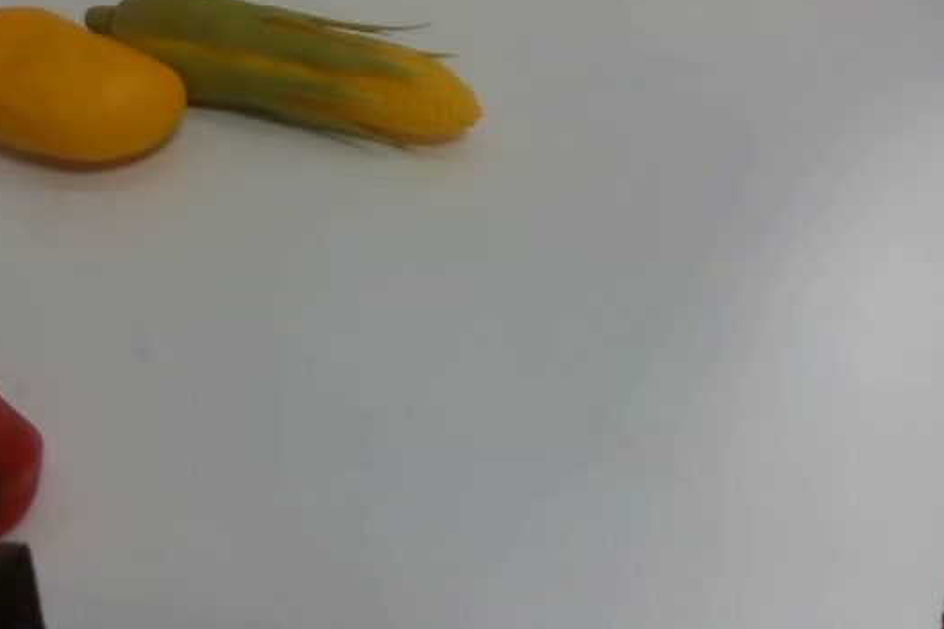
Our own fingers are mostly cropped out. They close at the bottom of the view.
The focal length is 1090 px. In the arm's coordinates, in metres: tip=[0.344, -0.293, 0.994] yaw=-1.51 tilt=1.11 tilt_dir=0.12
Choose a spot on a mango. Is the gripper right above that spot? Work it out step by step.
Mango: pixel (50, 84)
Spot straight below the gripper: below the image
Error right in the image ≈ -0.189 m
Error up in the image ≈ 0.333 m
Image right, in the arm's axes = (cos(yaw), sin(yaw)) = (cos(-1.51), sin(-1.51)) = (0.061, -0.998)
Image up, in the arm's axes = (-sin(yaw), cos(yaw)) = (0.998, 0.061)
Move = error right × image right + error up × image up = -0.189 × (0.061, -0.998) + 0.333 × (0.998, 0.061) = (0.321, 0.209) m
Goal = tip + move = (0.344, -0.293) + (0.321, 0.209) = (0.665, -0.084) m
Distance to move = √(0.321² + 0.209²) = 0.383 m
Lined up (within 0.02 m)? 0.383 ≥ 0.02, so no
